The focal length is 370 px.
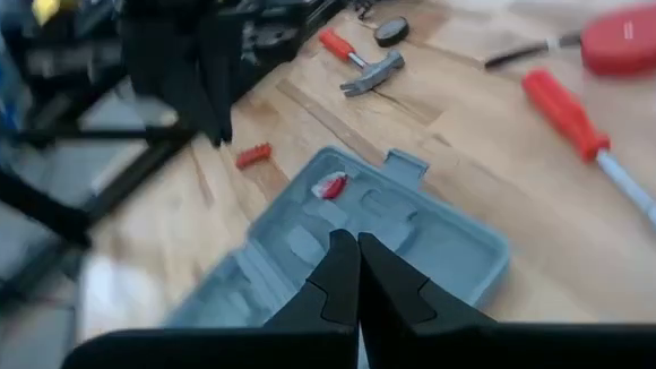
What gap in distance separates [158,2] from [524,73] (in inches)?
11.44

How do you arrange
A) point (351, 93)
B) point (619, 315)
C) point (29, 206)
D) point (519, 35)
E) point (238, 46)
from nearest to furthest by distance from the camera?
point (619, 315) → point (238, 46) → point (519, 35) → point (351, 93) → point (29, 206)

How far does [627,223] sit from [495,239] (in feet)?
0.239

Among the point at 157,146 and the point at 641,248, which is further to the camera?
the point at 157,146

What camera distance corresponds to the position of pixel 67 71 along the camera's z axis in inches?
8.69

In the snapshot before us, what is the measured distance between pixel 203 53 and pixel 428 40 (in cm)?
28.7

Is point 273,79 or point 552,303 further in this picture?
point 273,79

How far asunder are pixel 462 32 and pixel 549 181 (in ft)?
0.722

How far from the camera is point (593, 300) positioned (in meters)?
0.198

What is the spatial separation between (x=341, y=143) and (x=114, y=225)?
397mm

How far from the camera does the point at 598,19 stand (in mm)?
287

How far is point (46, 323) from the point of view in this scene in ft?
1.617

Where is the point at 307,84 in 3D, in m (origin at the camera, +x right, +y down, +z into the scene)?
(-0.029, -0.138, 0.509)

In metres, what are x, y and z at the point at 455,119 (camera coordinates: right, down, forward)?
(0.114, -0.058, 0.330)

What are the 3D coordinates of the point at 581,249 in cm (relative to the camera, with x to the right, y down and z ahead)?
(15.0, 3.8, 21.6)

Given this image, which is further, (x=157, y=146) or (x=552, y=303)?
(x=157, y=146)

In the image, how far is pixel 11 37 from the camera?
192 mm

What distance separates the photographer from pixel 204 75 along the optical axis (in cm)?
22.4

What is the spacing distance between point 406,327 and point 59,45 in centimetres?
24.8

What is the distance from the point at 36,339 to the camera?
0.482 meters

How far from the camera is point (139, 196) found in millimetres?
579

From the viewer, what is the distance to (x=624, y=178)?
0.221 meters

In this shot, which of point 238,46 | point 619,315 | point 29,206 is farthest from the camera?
point 29,206
